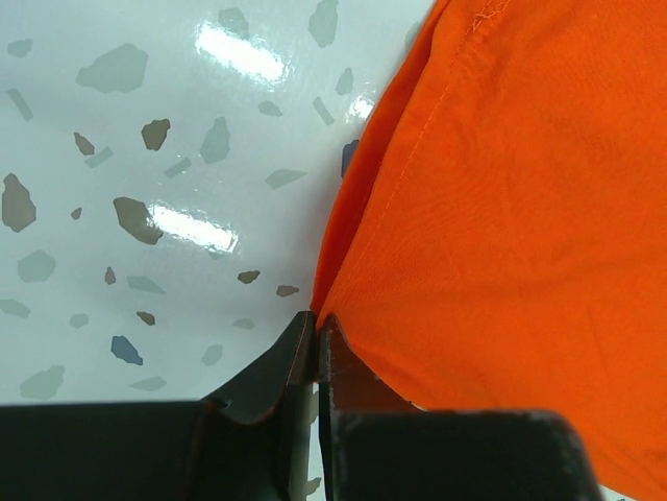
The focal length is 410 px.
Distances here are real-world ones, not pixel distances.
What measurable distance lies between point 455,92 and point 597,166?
0.067 metres

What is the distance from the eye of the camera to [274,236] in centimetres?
16.0

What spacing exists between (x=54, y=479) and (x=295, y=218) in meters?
0.133

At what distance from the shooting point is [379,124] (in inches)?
5.82

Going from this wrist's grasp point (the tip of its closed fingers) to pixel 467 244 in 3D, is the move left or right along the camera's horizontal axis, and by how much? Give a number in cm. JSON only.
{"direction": "right", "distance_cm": 5.9}

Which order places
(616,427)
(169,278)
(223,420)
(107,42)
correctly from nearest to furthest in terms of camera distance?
1. (223,420)
2. (107,42)
3. (169,278)
4. (616,427)

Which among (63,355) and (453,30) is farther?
(63,355)

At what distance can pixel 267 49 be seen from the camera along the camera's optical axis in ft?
0.464

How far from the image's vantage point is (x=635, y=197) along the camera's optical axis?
0.167 meters

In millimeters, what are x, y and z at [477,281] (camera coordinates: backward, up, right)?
(-165, -11, 56)

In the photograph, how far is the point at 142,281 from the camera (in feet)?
0.524

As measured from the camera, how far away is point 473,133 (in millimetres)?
151

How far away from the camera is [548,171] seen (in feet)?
0.522

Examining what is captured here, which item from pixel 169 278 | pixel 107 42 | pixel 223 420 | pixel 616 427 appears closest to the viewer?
pixel 223 420

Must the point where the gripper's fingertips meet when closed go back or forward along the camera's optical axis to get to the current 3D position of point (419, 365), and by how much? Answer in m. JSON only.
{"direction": "forward", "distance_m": 0.024}

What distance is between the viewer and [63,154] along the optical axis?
0.144 meters

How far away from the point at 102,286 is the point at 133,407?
0.481ft

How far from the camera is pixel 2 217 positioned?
14.8 centimetres

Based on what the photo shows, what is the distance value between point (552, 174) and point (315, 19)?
4.23 inches

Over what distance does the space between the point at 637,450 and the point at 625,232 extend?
118 mm

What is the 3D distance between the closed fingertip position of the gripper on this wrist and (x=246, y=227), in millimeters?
46

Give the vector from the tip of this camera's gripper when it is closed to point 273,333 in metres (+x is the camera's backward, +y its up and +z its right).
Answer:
(-0.023, -0.009, -0.020)

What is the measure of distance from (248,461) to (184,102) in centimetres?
13.1

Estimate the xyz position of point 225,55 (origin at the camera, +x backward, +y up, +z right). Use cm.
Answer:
(-14.1, 6.9, -4.0)

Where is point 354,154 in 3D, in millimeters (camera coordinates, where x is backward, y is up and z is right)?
(-150, 36, 5)

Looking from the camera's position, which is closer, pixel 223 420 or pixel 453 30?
pixel 223 420

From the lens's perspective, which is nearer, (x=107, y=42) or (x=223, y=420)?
(x=223, y=420)
